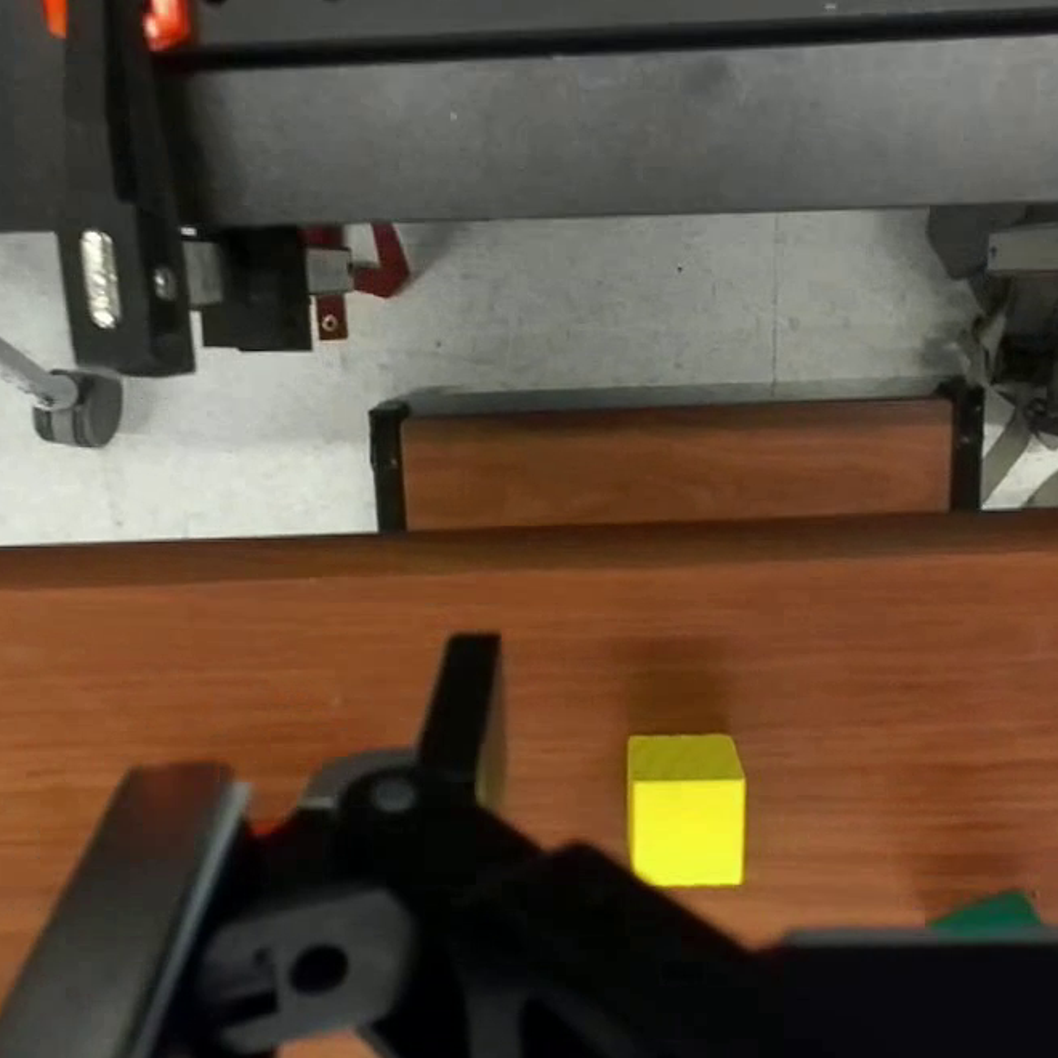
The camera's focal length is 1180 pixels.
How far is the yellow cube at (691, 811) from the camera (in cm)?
30.2
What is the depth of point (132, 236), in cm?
25.7
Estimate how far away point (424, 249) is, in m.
1.065
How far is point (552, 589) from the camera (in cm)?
32.2
